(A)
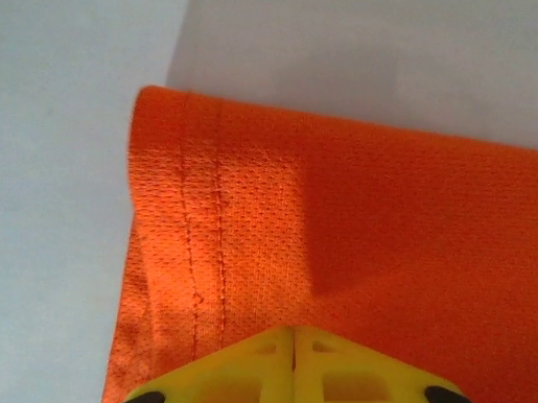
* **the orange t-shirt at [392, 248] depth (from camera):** 10 centimetres
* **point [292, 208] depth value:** 9 centimetres
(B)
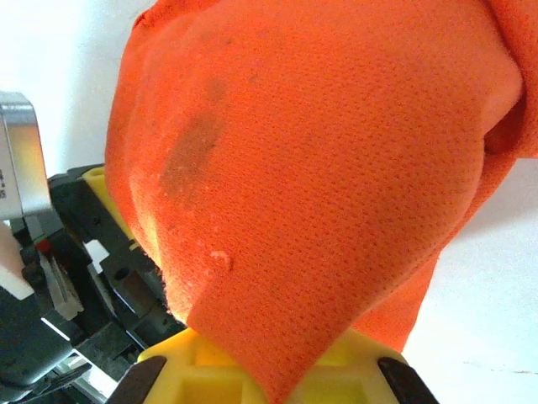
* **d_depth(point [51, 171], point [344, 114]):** 26 centimetres
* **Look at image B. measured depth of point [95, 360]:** 14 centimetres
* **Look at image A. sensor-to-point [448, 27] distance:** 9 centimetres
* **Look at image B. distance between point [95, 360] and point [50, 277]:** 4 centimetres
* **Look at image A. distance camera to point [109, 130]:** 10 centimetres
